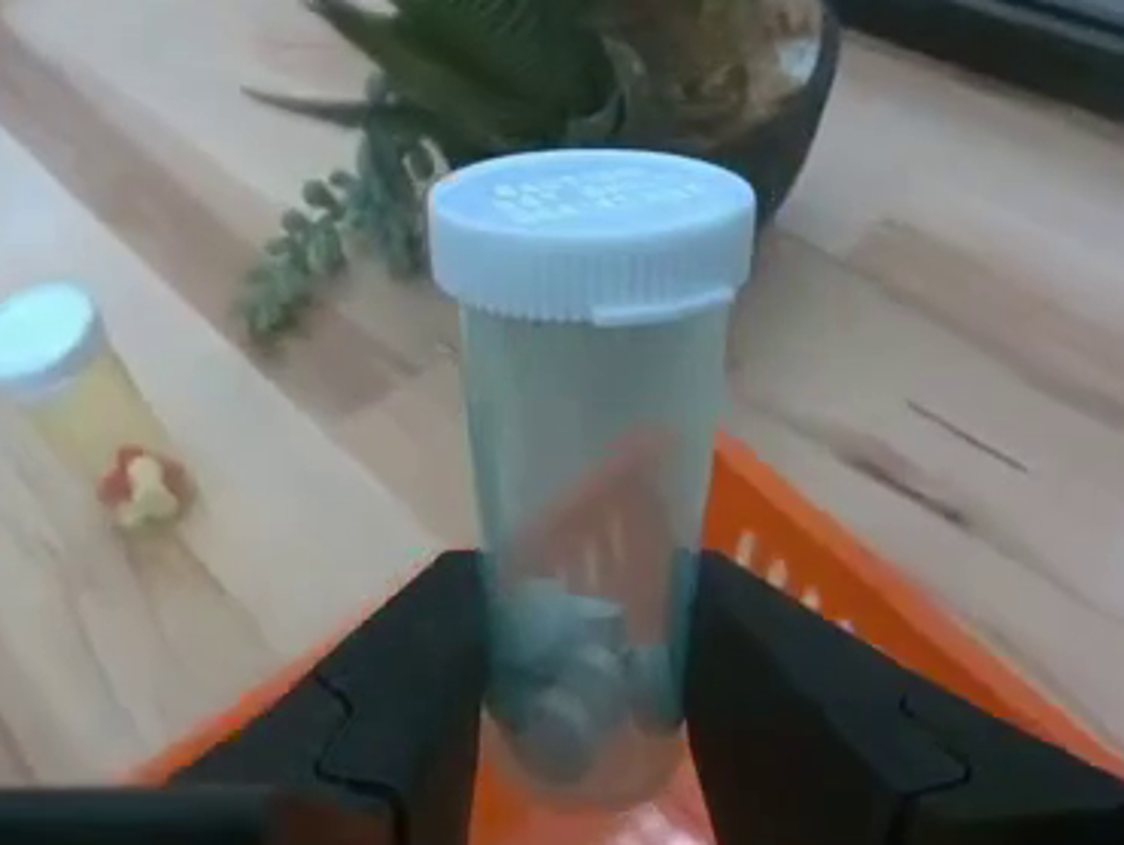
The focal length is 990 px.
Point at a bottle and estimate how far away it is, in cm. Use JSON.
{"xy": [587, 241], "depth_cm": 7.2}
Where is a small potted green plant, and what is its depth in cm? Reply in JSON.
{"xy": [593, 22], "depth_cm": 19.3}
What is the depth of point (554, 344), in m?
0.08
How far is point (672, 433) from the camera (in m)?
0.08
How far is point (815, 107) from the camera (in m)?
0.23
